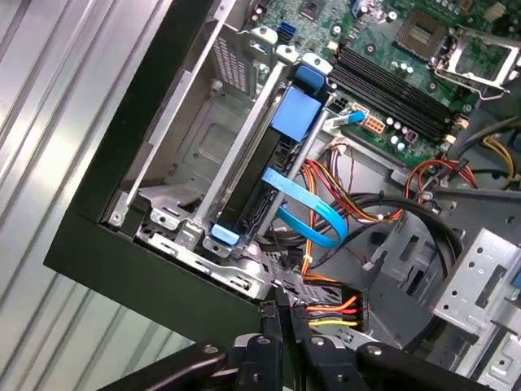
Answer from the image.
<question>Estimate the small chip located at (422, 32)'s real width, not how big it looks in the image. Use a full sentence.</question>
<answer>For the small chip located at (422, 32), the width is 4.3 centimetres.</answer>
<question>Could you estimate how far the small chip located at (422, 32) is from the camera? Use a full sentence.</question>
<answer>The camera is separated from the small chip located at (422, 32) by 32.6 centimetres.</answer>
